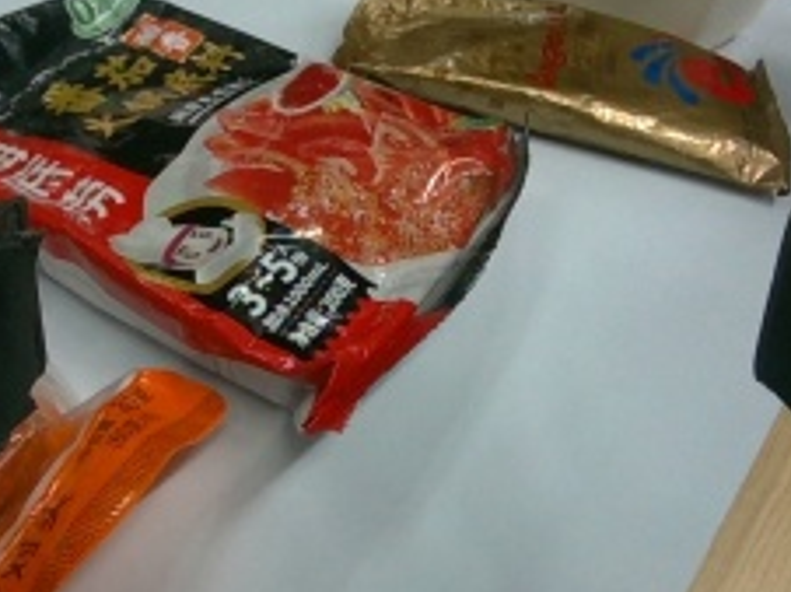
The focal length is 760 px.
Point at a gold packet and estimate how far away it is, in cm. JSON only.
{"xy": [565, 78], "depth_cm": 32.1}
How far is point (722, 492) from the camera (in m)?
0.20
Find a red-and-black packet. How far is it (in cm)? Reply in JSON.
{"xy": [183, 169], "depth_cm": 22.8}
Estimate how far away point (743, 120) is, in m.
0.32
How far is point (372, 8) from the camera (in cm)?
34.3
